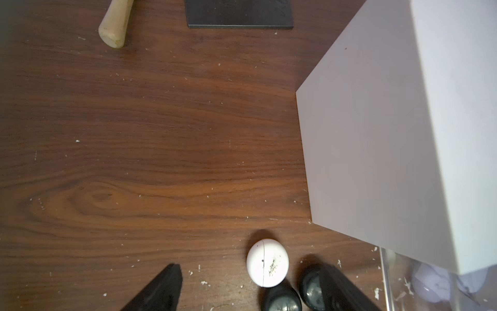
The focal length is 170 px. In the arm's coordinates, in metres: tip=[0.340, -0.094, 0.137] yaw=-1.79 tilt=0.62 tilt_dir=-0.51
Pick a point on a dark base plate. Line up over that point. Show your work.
Dark base plate: at (207, 13)
Where the gripper would land: (229, 223)
Gap right in the image ≈ -0.029 m
Gap up in the image ≈ 0.251 m
Image right, in the arm's axes = (cos(yaw), sin(yaw)) = (cos(-1.79), sin(-1.79)) = (-0.217, -0.976)
Image up, in the arm's axes = (-sin(yaw), cos(yaw)) = (0.976, -0.217)
Move = gap right × image right + gap up × image up = -0.029 × (-0.217, -0.976) + 0.251 × (0.976, -0.217) = (0.251, -0.026) m
Target = tip + move = (0.340, -0.094) + (0.251, -0.026) = (0.591, -0.120) m
Length of the move = √(0.251² + (-0.026)²) = 0.252 m
Already lined up (within 0.02 m)? 0.252 ≥ 0.02, so no
